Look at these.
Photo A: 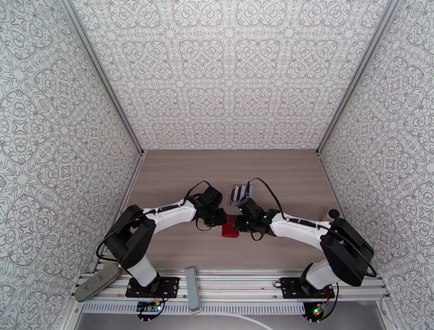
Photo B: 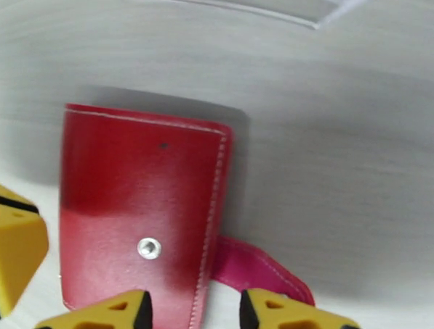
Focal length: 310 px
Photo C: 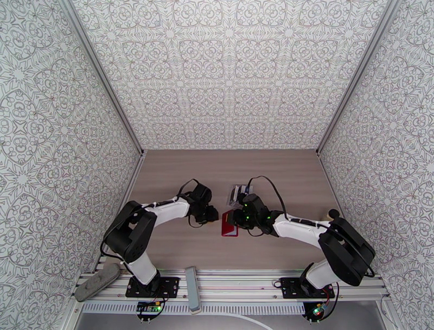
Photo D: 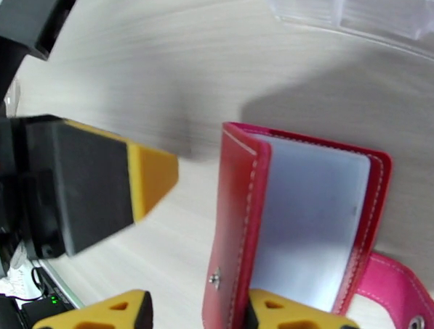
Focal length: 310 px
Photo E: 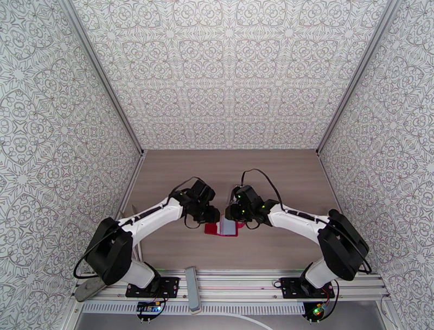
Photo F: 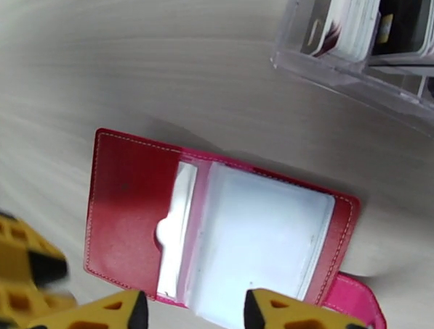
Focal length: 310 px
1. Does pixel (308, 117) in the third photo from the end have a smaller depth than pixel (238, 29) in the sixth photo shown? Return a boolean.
true
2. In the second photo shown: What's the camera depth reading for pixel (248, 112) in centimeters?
~11.3 cm
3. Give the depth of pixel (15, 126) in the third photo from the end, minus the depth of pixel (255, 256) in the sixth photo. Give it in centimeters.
-4.7 cm
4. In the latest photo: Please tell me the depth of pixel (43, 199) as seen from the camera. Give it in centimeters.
~27.0 cm
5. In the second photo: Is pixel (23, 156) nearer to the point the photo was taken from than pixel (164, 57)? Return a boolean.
false
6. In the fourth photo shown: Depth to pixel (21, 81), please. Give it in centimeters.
~40.2 cm
